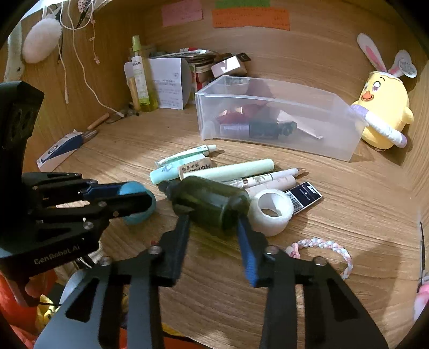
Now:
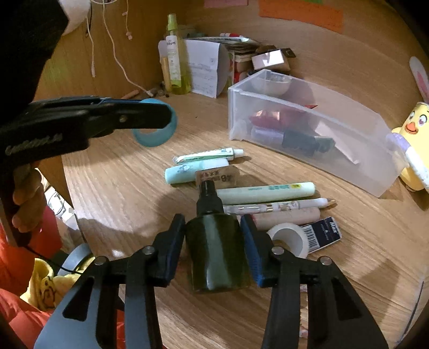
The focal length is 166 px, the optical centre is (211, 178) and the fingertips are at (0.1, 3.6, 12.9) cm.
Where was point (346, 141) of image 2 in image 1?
[307, 122]
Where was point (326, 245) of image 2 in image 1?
[309, 204]
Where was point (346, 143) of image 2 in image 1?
[307, 124]
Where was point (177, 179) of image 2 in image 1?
[163, 178]
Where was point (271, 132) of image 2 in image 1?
[238, 126]
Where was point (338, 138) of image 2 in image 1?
[299, 121]
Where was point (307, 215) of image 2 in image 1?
[284, 184]
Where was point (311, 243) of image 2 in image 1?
[294, 205]
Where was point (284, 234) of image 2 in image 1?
[267, 198]
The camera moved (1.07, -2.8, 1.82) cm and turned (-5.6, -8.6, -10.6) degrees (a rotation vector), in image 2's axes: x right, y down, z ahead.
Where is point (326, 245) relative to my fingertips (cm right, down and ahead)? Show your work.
Match in image 1: (309, 204)
Lens distortion: too large to triangulate
Depth: about 11.6 cm
Right of the camera: about 10.5 cm
Down from the camera: about 6.1 cm
Offset = (right, down, depth) - fingertips = (10.5, 6.1, 11.6) - (0.1, 3.6, 12.9) = (10.4, 2.5, -1.3) cm
If I closed now, would that point be between the fingertips? no
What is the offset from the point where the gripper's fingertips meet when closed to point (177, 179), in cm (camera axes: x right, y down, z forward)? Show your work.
Match in image 1: (163, 178)
Lens distortion: small
With the camera's turn undone = (163, 178) rotated by (5.6, 8.6, 10.6) degrees = (191, 156)
Disparity in y = 156 - 179 = -23 px
Pixels from centre = 156 - 178 = -22 px
Depth = (focal length * move down - pixels from centre * move ahead) / disparity = (166 * (-2.8) - (-22) * 1.82) / (-23) = (-464.8 - (-40.04)) / (-23) = -424.76 / (-23) = 18.5 cm
Right of the camera = (x - centre x) * depth / focal length = (177 - 211) * 18.5 / 166 = -3.8 cm
Down from the camera = (y - centre y) * depth / focal length = (179 - 178) * 18.5 / 166 = 0.1 cm
Offset = (right, down, depth) - fingertips = (-3.8, 0.1, 18.5) - (0.1, 3.6, 12.9) = (-3.9, -3.5, 5.6) cm
If I closed now, would that point be between the fingertips? no
